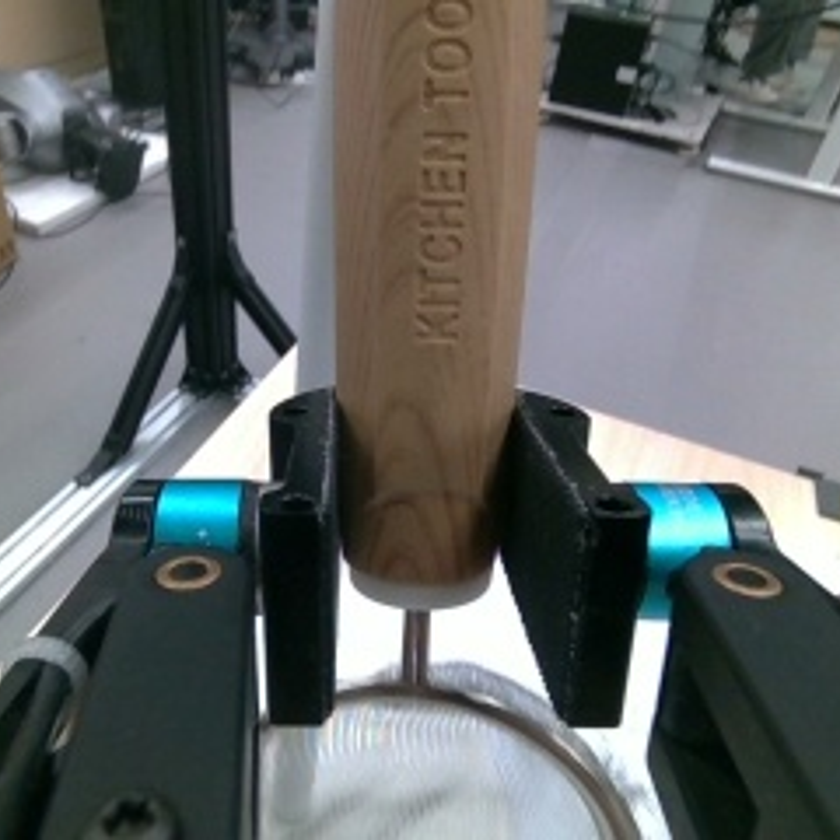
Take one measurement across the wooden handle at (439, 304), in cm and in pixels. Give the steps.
Real size ≈ 2.2 cm
Edges: (337, 304), (519, 304)
Apparent size = 519 − 337 = 182 px
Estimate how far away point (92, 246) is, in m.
2.017
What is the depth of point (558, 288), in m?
1.999
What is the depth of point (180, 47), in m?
1.136
